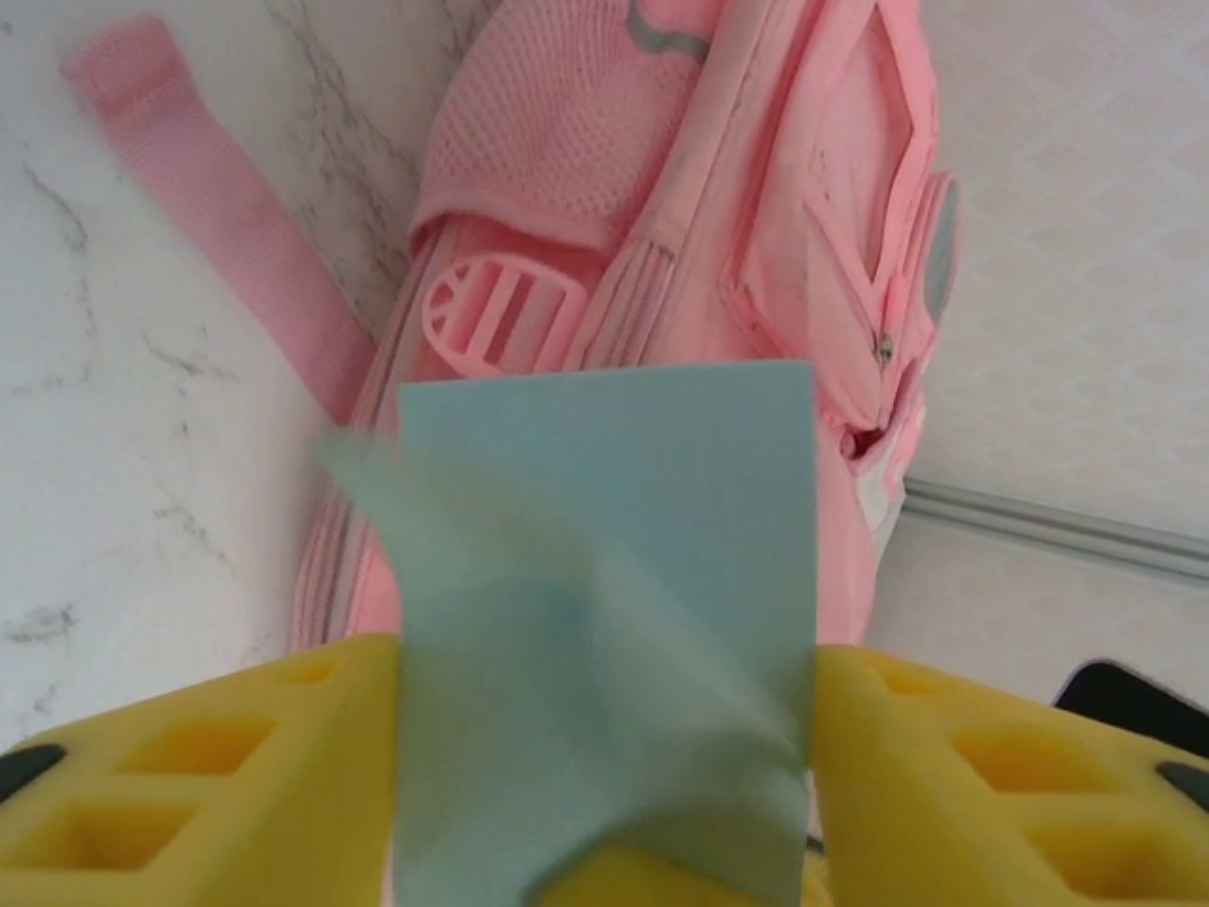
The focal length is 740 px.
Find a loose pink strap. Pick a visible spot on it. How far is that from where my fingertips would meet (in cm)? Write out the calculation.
Where the fingertips would meet: pixel (608, 682), depth ≈ 9.5 cm
Loose pink strap: pixel (208, 171), depth ≈ 18.3 cm
Forward = object depth - fingertip depth = 18.3 - 9.5 = 8.8 cm
Right of the fingertips ≈ -10.0 cm
Down from the fingertips ≈ -10.0 cm
Straight-line distance = √(forward² + right² + down²) = √(8.8² + (-10.0)² + (-10.0)²) = 16.7 cm
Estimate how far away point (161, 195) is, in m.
0.176
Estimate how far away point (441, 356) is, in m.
0.186
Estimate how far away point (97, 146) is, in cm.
16.5
